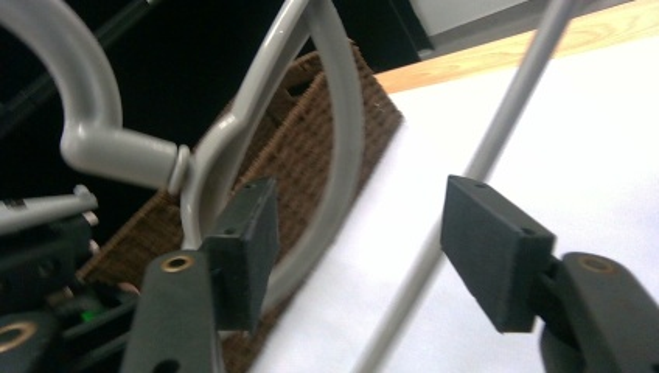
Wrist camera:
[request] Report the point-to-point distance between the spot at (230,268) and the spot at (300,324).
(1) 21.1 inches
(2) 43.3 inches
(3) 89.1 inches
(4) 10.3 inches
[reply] 4
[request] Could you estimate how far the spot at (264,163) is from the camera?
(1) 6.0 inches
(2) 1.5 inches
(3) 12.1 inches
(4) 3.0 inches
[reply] 3
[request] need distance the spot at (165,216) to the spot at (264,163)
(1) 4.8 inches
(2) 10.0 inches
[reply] 2
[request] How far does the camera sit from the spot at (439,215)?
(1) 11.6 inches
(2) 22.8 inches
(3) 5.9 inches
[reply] 1
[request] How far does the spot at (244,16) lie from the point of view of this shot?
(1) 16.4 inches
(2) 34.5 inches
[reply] 2
